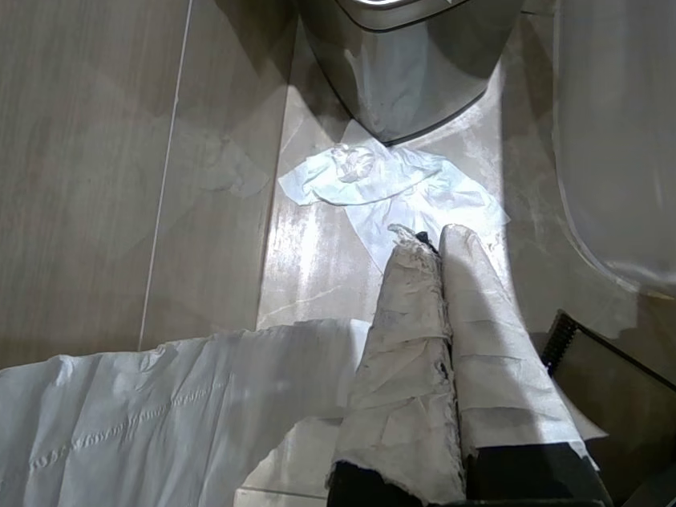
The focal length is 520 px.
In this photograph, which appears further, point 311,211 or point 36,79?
point 311,211

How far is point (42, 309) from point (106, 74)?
0.414 ft

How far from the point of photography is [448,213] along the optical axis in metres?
0.60

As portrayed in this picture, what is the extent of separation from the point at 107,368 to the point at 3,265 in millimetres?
136

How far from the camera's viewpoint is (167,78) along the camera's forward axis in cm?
35.3

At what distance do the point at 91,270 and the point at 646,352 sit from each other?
587 millimetres

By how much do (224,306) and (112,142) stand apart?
0.22 metres

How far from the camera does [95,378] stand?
13.5cm

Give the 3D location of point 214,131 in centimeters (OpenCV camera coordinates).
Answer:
(-9.8, -9.7, 43.9)

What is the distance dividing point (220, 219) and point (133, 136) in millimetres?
151

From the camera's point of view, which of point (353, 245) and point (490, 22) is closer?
point (490, 22)

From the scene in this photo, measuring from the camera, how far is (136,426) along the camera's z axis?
0.521ft

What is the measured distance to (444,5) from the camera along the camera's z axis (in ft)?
1.12

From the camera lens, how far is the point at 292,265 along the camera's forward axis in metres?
0.61

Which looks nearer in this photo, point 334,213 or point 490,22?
point 490,22

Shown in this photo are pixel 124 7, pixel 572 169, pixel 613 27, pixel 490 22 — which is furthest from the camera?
pixel 572 169

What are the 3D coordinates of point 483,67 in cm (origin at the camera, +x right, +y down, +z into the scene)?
(14.5, -18.4, 51.7)

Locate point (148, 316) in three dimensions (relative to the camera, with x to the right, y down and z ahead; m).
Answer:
(-0.126, 0.043, 0.363)

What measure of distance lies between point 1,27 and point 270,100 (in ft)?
1.21

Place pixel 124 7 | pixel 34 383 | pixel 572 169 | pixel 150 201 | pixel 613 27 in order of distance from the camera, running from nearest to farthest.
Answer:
pixel 34 383
pixel 124 7
pixel 150 201
pixel 613 27
pixel 572 169

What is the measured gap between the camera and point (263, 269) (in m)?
0.61

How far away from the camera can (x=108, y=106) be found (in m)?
0.30

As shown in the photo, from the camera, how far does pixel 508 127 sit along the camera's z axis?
0.62 metres
